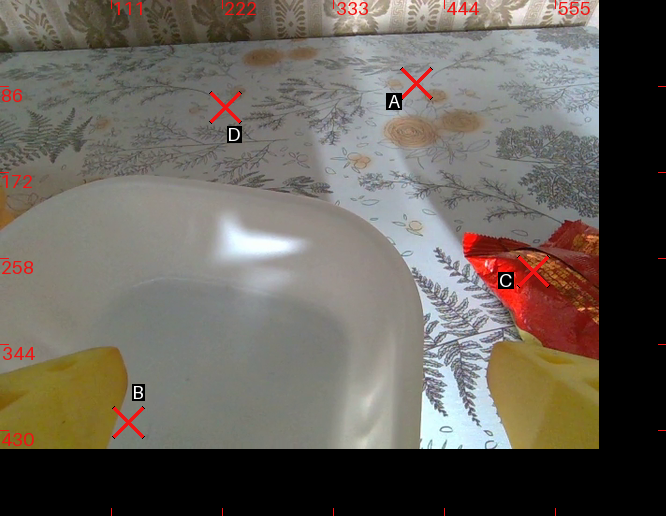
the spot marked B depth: 15.2 centimetres.
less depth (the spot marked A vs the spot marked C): The spot marked C.
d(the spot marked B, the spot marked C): 18.5 centimetres.
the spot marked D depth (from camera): 31.2 centimetres.
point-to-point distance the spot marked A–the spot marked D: 16.8 centimetres.
